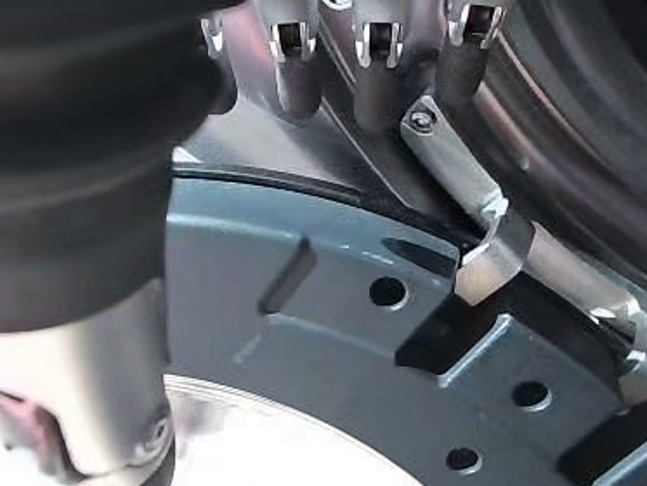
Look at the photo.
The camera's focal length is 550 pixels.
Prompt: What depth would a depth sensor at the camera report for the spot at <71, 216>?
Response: 6.2cm

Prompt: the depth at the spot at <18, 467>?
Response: 20.3cm

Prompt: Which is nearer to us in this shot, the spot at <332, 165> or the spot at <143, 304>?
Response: the spot at <143, 304>

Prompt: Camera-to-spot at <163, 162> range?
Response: 6.7cm

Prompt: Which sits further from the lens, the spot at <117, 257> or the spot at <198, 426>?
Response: the spot at <198, 426>

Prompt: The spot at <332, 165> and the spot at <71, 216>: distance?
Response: 15.4cm

